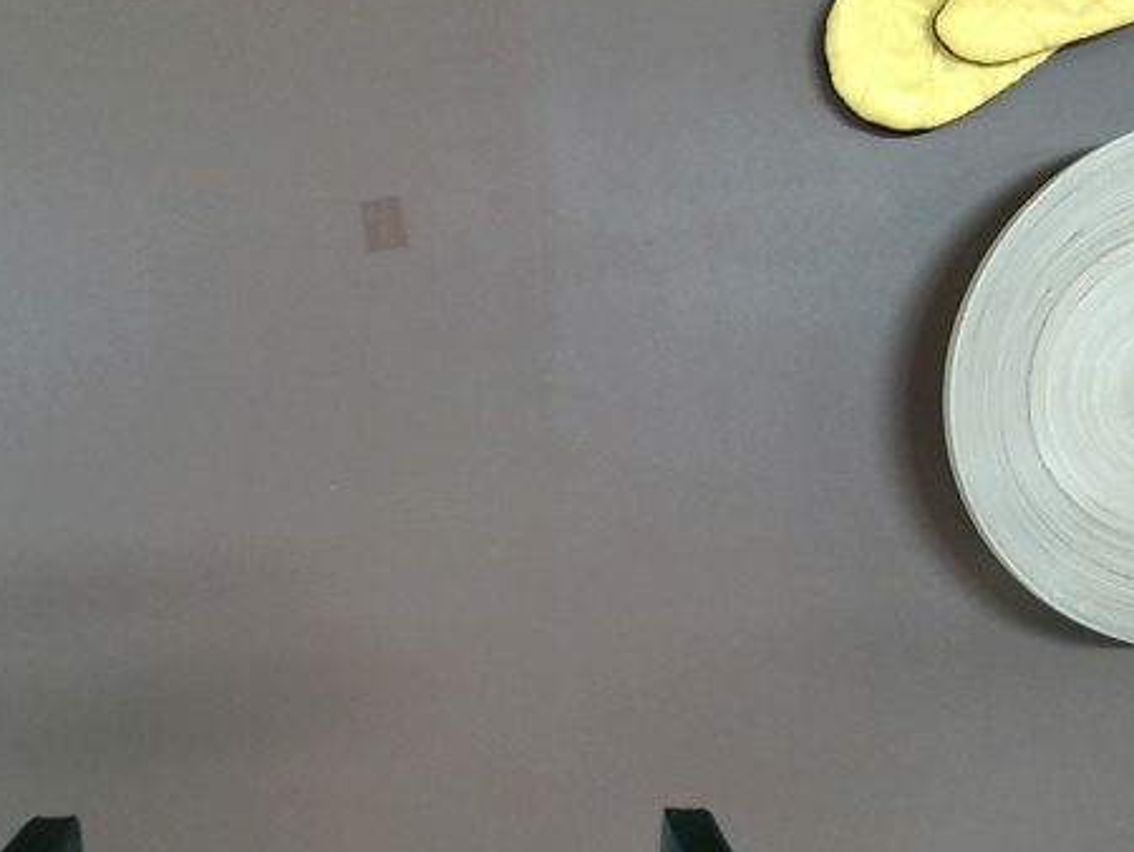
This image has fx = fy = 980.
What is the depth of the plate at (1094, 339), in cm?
54.3
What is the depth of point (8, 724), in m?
0.592
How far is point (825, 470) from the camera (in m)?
0.577
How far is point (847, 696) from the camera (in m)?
0.588
